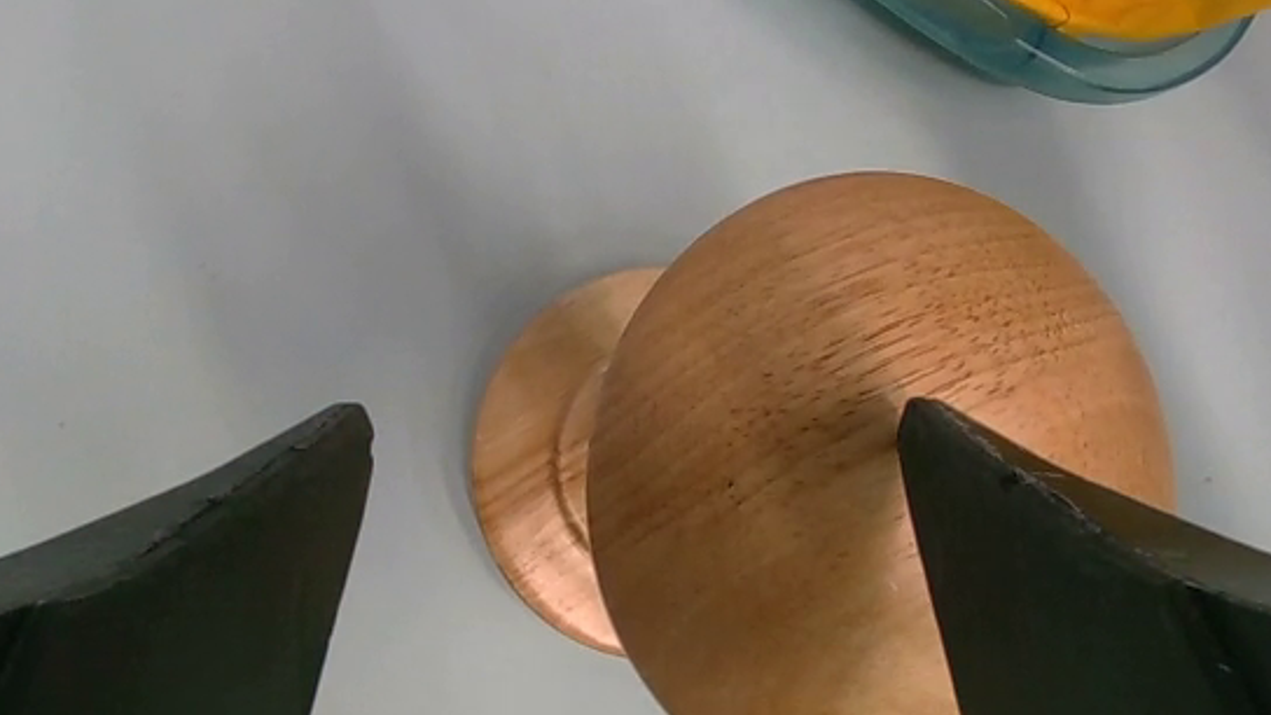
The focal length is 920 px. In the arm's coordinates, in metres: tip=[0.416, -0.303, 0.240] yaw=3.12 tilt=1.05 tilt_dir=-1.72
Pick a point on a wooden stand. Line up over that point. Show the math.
Wooden stand: at (732, 543)
Spot straight below the gripper: (614, 426)
Error right in the image ~ 0.018 m
Error up in the image ~ -0.020 m
Image right, in the arm's axes = (cos(yaw), sin(yaw)) = (cos(3.12), sin(3.12)) = (-1.000, 0.022)
Image up, in the arm's axes = (-sin(yaw), cos(yaw)) = (-0.022, -1.000)
Move = error right * image right + error up * image up = 0.018 * (-1.000, 0.022) + (-0.020) * (-0.022, -1.000) = (-0.018, 0.020) m
Target = tip + move = (0.416, -0.303) + (-0.018, 0.020) = (0.398, -0.283) m
Distance to move = sqrt((-0.018)**2 + 0.020**2) = 0.027 m
Lined up before the move (within 0.02 m)? 0.027 >= 0.02, so no
